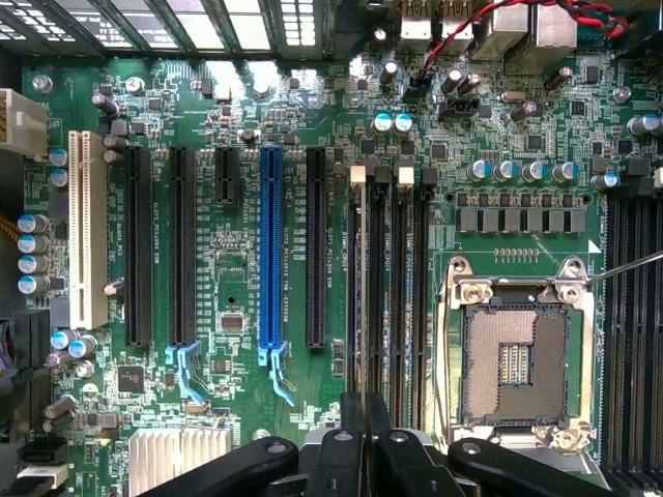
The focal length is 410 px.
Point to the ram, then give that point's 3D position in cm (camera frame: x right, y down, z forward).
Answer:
(365,311), at (1.6, 2.7, 18.7)

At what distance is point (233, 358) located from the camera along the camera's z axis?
0.632ft

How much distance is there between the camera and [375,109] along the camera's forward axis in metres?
0.191

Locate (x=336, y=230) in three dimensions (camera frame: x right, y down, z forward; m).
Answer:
(0.003, -0.011, 0.192)

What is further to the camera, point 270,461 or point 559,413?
point 559,413

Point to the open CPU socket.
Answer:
(515, 357)

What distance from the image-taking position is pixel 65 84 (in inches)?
7.34

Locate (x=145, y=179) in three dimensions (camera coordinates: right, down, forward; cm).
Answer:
(-8.4, -3.3, 18.3)

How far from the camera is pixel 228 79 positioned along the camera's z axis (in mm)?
189

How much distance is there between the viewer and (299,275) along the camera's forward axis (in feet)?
0.633

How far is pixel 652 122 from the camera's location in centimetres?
18.6

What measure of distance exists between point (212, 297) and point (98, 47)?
0.123 meters

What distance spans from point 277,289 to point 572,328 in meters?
0.143

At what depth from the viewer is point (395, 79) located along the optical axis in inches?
7.50

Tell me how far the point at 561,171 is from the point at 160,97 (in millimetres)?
189

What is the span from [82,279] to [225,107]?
10.0 centimetres

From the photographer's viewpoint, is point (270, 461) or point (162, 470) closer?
point (270, 461)

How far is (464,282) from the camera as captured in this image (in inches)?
7.49
